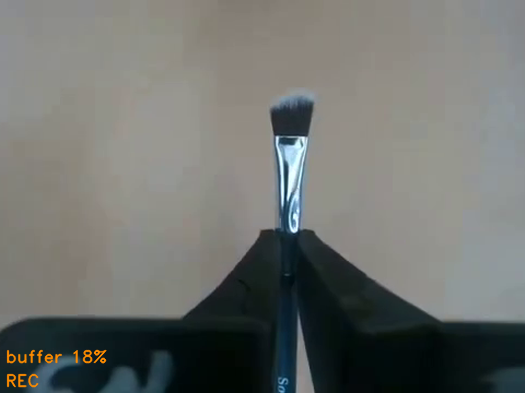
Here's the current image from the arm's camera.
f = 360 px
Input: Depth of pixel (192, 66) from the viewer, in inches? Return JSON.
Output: {"answer_in": 6.6}
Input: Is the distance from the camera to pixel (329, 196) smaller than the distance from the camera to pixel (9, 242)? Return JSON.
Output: {"answer": false}
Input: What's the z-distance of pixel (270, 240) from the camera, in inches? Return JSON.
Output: {"answer_in": 3.9}
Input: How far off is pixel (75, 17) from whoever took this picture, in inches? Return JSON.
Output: {"answer_in": 6.1}
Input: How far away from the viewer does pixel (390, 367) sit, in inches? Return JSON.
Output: {"answer_in": 1.9}
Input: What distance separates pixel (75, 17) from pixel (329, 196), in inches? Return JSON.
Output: {"answer_in": 5.7}
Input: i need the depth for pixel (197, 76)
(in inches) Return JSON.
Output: {"answer_in": 6.6}
